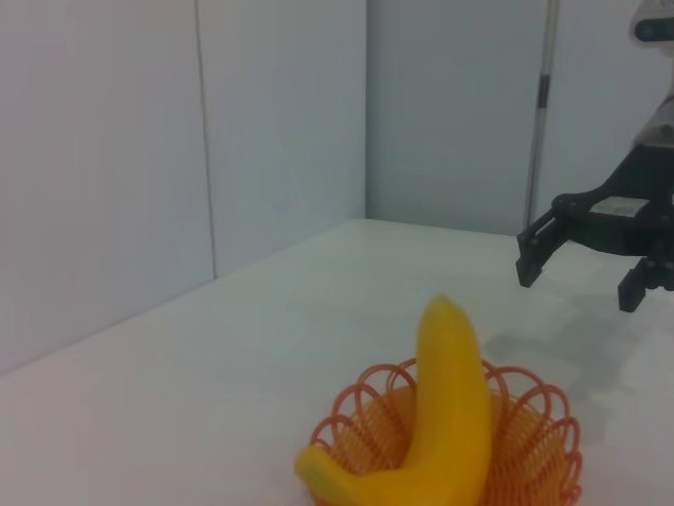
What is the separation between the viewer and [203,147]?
25.24 inches

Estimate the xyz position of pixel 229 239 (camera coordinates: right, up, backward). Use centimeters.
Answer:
(-11.8, 1.5, -70.5)

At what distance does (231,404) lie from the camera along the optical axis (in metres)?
0.445

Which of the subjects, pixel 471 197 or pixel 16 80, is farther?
pixel 471 197

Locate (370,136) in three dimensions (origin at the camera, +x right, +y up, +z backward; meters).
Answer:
(0.051, 0.176, -0.968)

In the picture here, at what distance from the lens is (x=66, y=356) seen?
20.36 inches

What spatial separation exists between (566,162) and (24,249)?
65.8cm

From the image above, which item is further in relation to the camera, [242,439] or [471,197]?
[471,197]

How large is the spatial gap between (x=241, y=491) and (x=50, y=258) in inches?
10.22

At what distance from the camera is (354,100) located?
2.995 ft

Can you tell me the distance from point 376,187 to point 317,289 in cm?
35.9

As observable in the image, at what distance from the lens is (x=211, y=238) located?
67.7 cm

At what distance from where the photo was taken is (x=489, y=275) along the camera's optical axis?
2.354ft

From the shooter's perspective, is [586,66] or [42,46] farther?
[586,66]

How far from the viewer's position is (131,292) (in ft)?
1.933

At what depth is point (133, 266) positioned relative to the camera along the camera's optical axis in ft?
1.918

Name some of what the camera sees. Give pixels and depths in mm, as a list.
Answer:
- basket (528, 423): 361 mm

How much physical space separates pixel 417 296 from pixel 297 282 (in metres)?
0.130
